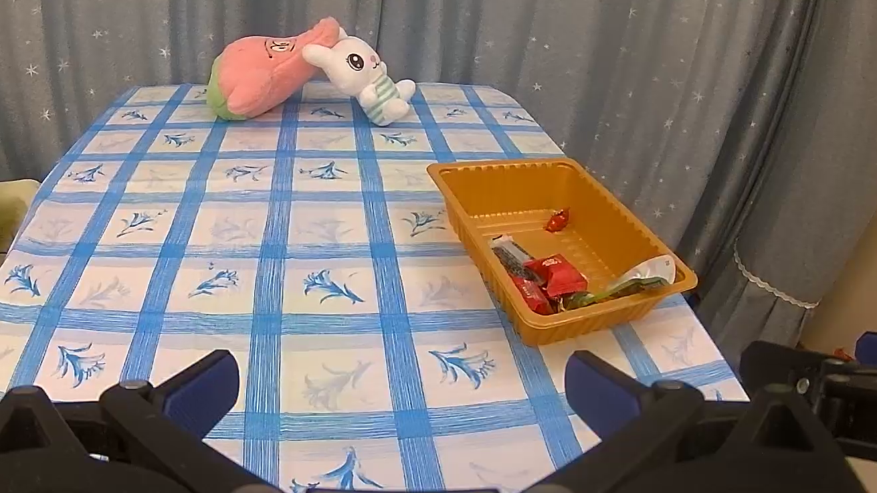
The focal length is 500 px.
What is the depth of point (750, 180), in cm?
129.1
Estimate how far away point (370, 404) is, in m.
0.38
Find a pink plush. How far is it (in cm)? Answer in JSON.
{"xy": [257, 71], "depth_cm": 71.9}
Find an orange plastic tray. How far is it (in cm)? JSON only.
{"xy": [492, 198], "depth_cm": 61.0}
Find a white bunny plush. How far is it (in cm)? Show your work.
Location: (350, 61)
Endpoints: (333, 47), (406, 114)
Apparent size = sqrt((406 - 333)^2 + (114 - 47)^2) = 99 px
Actual size: about 15.5 cm
Distance = focal length * actual size / apparent size = 500 * 15.5 / 99 = 78.3 cm
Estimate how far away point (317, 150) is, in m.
0.71
